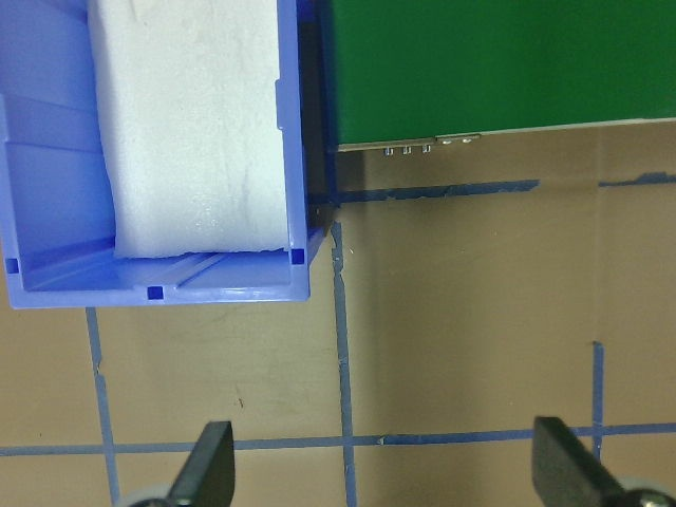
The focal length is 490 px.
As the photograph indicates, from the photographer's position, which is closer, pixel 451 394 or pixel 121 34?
pixel 121 34

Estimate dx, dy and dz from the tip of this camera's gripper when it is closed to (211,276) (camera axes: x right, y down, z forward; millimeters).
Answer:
(-105, -43, 191)

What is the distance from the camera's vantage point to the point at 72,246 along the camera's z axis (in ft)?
1.235

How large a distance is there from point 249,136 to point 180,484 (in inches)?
13.15

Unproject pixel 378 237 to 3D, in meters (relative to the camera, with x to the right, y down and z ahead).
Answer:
(0.035, -0.017, 0.450)

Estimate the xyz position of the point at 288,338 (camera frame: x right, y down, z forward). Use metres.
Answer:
(-0.050, 0.079, 0.468)

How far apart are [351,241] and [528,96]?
189 millimetres

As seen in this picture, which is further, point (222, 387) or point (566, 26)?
point (222, 387)

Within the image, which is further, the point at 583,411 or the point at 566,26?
the point at 583,411

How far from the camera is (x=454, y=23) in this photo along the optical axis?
1.151ft

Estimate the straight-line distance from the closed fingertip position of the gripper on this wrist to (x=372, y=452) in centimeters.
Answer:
35.2

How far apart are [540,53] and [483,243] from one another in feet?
0.546

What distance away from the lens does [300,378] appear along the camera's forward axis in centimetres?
47.4

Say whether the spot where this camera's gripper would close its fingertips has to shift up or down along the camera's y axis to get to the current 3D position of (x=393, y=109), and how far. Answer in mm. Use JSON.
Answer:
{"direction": "up", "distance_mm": 165}

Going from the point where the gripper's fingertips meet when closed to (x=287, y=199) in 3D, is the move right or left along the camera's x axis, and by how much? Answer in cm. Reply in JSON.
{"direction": "left", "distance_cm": 4.6}

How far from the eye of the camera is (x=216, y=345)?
472 millimetres

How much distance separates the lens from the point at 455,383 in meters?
0.471

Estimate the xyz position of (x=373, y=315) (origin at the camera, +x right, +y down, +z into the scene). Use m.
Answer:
(0.031, 0.057, 0.462)

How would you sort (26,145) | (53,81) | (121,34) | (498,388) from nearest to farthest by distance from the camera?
(26,145) → (53,81) → (121,34) → (498,388)

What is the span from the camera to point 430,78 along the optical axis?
357mm

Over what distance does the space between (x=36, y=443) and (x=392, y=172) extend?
0.446 m

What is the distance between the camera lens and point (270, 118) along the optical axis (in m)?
0.405

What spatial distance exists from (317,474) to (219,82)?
1.244 ft

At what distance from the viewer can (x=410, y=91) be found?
359 mm

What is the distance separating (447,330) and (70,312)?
0.361 meters

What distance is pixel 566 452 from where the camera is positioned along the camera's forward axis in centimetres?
12.2

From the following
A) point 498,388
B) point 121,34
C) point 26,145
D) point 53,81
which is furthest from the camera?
point 498,388
